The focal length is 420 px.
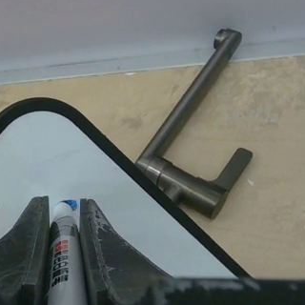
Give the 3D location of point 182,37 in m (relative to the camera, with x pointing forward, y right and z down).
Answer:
(0.490, 0.033, -0.133)

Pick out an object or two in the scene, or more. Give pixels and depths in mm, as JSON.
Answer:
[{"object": "marker", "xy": [63, 278], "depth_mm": 95}]

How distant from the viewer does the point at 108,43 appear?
1.634 ft

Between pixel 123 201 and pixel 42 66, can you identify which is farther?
pixel 42 66

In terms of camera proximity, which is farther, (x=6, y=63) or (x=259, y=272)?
(x=6, y=63)

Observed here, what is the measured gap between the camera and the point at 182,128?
0.443 metres

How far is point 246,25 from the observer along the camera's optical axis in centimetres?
47.4

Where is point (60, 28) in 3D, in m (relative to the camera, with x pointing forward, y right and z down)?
(0.477, -0.109, -0.148)

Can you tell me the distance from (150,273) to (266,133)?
0.363m

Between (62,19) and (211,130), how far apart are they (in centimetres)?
20.9

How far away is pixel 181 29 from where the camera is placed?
478 mm

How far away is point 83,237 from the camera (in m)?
0.111

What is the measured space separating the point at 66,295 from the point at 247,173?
13.37 inches

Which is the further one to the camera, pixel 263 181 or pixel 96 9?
pixel 96 9

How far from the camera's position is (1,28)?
0.474m

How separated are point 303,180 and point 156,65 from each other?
20.2cm

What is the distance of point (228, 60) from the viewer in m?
0.468

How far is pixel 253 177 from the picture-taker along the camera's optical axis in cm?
41.0
